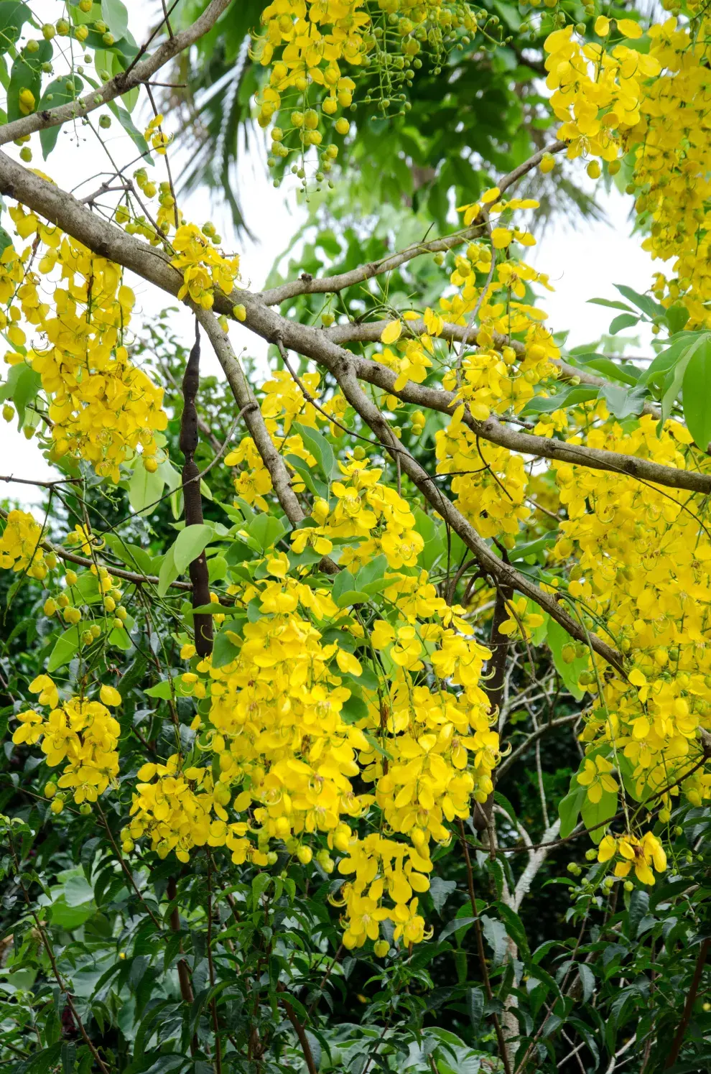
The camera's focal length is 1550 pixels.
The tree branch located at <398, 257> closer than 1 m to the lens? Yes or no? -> no
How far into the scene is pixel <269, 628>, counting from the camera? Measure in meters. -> 1.4 m
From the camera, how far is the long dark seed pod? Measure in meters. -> 1.8 m
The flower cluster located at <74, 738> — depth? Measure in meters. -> 1.8 m
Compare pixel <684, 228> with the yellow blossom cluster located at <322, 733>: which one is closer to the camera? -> the yellow blossom cluster located at <322, 733>
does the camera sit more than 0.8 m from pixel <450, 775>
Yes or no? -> yes
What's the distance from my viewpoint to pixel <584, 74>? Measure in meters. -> 1.7 m
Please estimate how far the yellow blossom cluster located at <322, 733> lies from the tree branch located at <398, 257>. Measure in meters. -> 0.8 m
